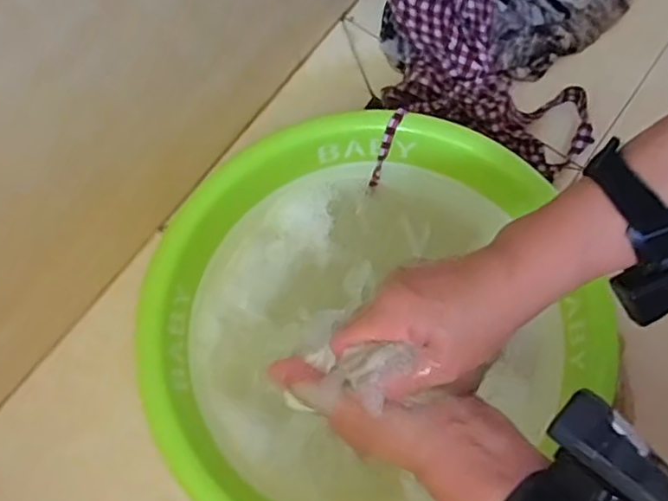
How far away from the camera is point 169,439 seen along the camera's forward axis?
45.3 cm

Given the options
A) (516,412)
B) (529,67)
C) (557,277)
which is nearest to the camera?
(557,277)

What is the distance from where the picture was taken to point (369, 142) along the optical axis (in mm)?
538

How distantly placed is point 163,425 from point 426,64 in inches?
16.12

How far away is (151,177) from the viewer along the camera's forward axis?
60.0cm

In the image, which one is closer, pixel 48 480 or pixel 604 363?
pixel 604 363

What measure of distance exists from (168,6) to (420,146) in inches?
8.57

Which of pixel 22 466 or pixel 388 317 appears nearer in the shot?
pixel 388 317

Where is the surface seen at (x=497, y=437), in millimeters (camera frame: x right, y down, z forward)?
(95, 109, 366)

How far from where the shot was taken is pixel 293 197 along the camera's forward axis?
56.7 cm

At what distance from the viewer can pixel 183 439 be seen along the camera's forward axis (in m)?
0.456

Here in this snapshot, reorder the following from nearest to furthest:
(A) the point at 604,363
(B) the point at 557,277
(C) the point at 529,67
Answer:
(B) the point at 557,277 < (A) the point at 604,363 < (C) the point at 529,67

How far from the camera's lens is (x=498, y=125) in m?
0.610

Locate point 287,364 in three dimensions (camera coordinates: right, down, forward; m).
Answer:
(-0.030, 0.076, 0.427)

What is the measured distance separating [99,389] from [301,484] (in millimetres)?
211

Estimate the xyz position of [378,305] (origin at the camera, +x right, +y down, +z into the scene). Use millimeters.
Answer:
(26, 32, 366)

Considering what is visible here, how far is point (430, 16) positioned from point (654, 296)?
0.353 metres

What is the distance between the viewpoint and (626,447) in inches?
12.63

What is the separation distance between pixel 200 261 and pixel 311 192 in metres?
0.119

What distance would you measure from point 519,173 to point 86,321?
41.0 centimetres

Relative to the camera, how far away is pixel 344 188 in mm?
577

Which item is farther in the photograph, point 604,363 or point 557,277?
point 604,363

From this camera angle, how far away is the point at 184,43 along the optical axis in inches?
20.03
